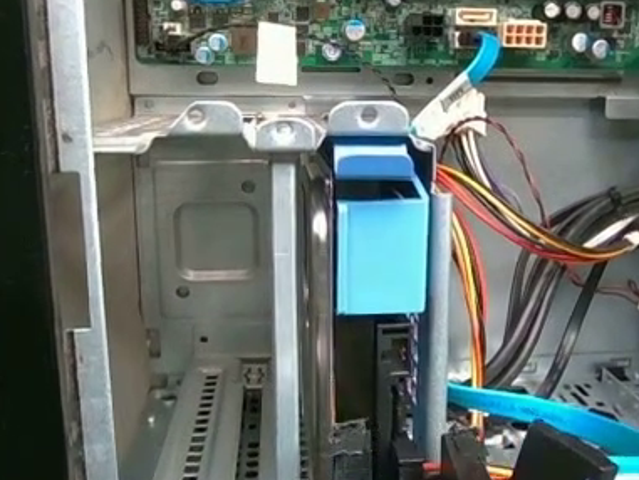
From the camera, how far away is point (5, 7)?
0.386ft

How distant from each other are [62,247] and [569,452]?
0.102 metres

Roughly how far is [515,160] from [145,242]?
17.4cm

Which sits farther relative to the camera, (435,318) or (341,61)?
(341,61)

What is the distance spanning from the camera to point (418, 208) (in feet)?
0.488

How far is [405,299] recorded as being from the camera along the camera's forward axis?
0.502ft

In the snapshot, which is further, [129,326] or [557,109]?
[557,109]

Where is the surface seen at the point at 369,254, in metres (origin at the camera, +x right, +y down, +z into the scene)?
(0.012, 0.003, 0.150)

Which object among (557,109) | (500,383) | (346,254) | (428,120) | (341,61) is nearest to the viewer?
(346,254)

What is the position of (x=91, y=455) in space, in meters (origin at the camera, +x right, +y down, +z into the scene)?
(-0.048, 0.046, 0.145)

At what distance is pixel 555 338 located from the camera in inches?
12.75

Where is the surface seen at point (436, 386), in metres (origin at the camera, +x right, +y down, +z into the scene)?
(0.030, 0.037, 0.166)

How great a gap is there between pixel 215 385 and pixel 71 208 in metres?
0.173

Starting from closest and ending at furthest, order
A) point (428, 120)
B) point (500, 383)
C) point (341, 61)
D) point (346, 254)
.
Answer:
point (346, 254) < point (428, 120) < point (500, 383) < point (341, 61)

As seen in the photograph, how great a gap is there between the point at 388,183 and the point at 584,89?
19.1cm

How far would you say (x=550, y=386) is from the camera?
0.296m

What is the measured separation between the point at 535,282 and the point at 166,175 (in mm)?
165

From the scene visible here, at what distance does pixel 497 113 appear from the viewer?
298mm

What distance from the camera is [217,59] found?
274 millimetres

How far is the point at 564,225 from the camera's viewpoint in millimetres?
262

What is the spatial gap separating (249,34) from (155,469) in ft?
0.554

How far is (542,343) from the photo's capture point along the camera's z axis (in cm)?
32.4

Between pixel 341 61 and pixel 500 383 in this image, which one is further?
pixel 341 61
